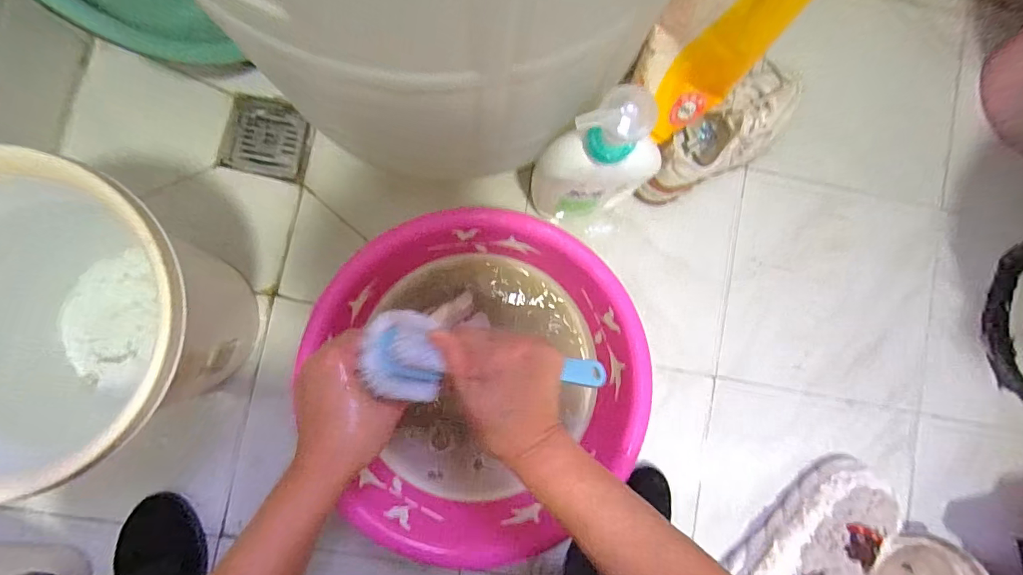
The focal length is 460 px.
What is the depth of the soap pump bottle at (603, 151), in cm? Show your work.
Endpoints: (533, 207), (657, 106)
Physical span ≈ 17.6 cm
Apparent span = sqrt((657 - 533)^2 + (207 - 106)^2) = 160 px
Depth = focal length * physical span / apparent span = 460 * 17.6 / 160 = 50.6 cm
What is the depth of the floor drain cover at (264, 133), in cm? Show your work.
Endpoints: (225, 127), (310, 147)
Physical span ≈ 11.7 cm
Apparent span = sqrt((310 - 225)^2 + (147 - 127)^2) = 87 px
Depth = focal length * physical span / apparent span = 460 * 11.7 / 87 = 61.9 cm
